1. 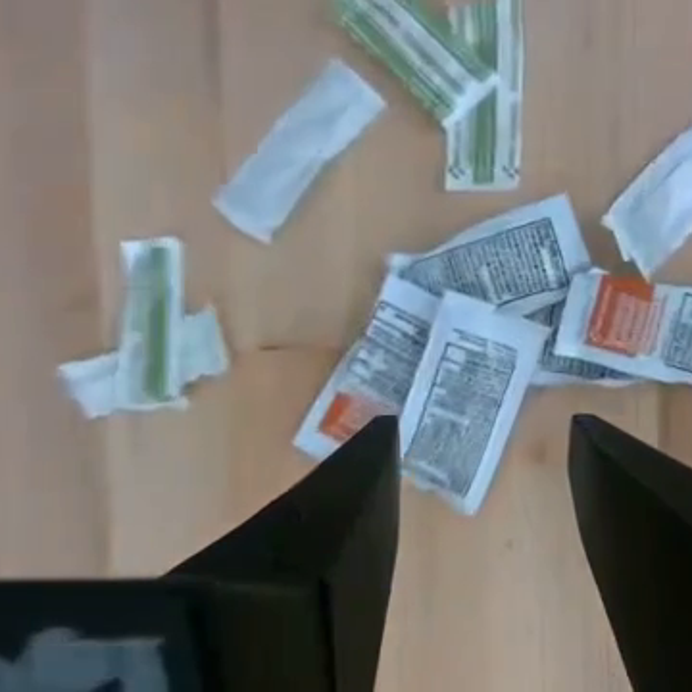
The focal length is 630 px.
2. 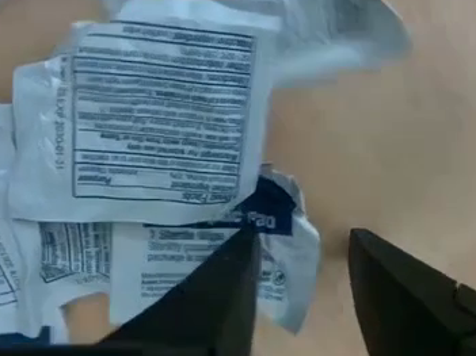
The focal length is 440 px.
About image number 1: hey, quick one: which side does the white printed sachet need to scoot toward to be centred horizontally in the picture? Left
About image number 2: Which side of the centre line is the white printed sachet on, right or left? Left
